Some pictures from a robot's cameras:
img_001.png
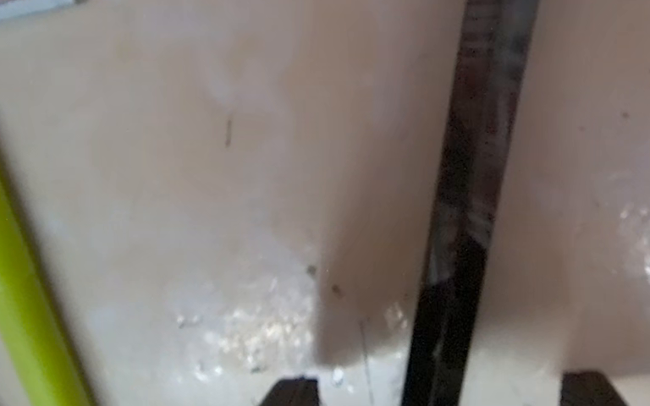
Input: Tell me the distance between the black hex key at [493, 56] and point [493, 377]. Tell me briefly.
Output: Approximately 2.2 in.
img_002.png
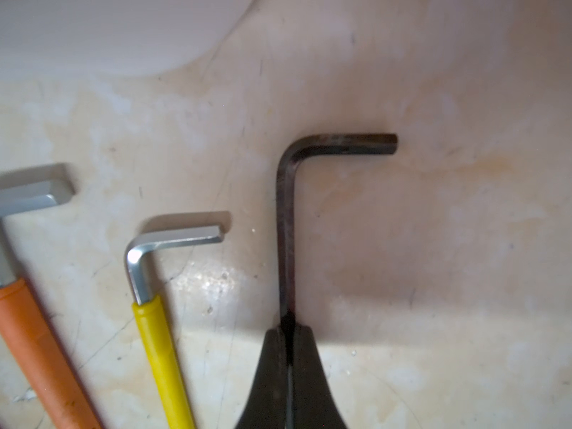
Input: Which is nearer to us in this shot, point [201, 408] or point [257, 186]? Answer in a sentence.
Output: It looks like point [257, 186] is nearer.
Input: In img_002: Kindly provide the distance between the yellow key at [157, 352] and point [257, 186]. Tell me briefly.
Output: Around 2.9 in.
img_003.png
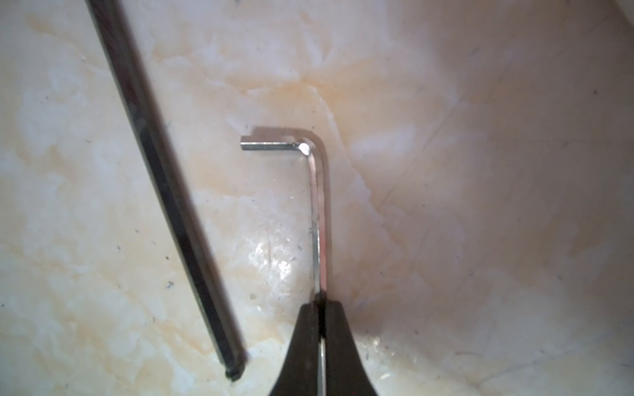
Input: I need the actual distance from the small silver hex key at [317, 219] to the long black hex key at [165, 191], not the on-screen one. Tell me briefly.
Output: Estimated: 2.5 in.
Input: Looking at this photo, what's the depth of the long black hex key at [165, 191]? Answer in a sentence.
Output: I'd say 3.6 in.
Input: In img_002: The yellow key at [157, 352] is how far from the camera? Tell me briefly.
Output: 3.7 in, roughly.
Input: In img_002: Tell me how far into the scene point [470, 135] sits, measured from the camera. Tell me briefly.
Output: Estimated at 2.9 in.
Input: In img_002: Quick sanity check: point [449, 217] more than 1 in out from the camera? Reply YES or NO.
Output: YES
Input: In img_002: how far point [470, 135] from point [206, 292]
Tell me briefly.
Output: Close to 4.1 in.
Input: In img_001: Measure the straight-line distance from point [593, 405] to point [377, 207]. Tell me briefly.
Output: Somewhere around 1.8 in.
